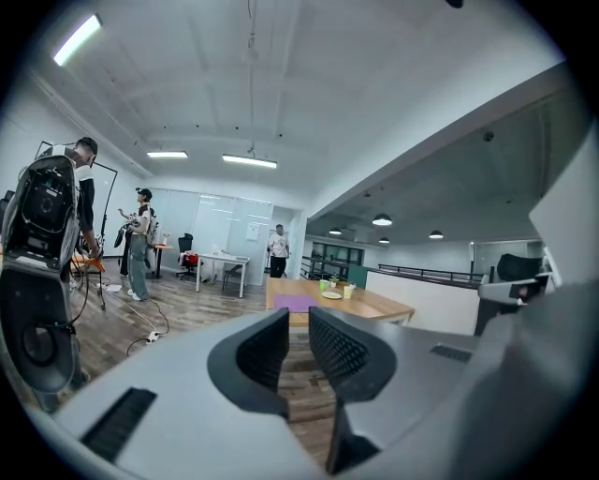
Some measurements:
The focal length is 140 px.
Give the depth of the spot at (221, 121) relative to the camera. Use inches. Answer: Approximately 98.6 in
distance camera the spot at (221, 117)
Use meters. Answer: Approximately 2.397 m
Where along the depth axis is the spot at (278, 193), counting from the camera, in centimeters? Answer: Approximately 409.8 cm
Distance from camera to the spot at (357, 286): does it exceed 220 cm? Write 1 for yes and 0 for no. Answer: 0
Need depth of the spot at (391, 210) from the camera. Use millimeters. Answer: Approximately 4747 mm
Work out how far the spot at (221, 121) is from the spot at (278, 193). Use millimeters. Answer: Approximately 2454 mm
